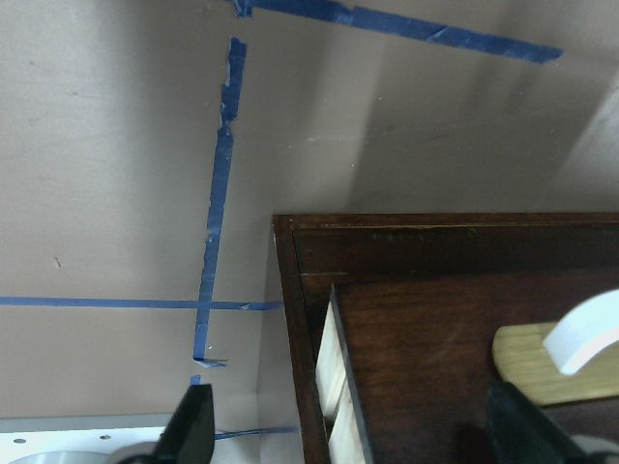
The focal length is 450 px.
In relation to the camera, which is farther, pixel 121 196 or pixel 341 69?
pixel 121 196

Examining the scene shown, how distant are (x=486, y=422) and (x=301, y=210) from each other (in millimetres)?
194

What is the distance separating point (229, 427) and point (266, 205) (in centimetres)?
33.5

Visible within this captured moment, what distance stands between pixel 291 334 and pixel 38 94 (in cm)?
18.2

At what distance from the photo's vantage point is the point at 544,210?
0.35 meters

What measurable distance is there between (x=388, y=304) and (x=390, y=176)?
133 millimetres

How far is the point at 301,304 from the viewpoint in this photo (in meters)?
0.24

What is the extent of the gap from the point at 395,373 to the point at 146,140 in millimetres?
189

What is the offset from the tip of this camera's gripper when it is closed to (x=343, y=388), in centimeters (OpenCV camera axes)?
(0.0, 0.2, 1.1)

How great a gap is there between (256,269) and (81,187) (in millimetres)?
134

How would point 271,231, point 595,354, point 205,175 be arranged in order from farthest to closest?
1. point 271,231
2. point 205,175
3. point 595,354

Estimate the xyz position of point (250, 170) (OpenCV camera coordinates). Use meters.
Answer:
(-0.039, -0.040, 0.285)

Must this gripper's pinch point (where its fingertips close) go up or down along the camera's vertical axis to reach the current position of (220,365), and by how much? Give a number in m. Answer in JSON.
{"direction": "down", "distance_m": 0.070}

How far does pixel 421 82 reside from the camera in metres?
0.26

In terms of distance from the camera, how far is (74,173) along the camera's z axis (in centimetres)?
26.8

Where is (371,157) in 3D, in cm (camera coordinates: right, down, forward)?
(3.9, -5.0, 29.1)

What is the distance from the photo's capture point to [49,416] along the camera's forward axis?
0.45 m

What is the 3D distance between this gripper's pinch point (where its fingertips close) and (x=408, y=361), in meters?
0.03

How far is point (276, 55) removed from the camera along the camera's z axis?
23.8cm

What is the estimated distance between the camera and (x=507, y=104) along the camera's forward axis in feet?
0.92

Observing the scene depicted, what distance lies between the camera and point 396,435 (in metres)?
0.16

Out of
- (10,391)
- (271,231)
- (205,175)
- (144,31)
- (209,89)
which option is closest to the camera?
(144,31)

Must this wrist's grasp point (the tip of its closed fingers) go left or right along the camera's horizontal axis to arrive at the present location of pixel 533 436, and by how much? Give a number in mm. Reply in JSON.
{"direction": "right", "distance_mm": 44}

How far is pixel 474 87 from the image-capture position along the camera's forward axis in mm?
267

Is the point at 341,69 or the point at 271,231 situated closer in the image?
the point at 341,69

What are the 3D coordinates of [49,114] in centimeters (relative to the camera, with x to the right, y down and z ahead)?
(-14.1, -6.4, 24.1)

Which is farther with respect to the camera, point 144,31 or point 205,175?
point 205,175
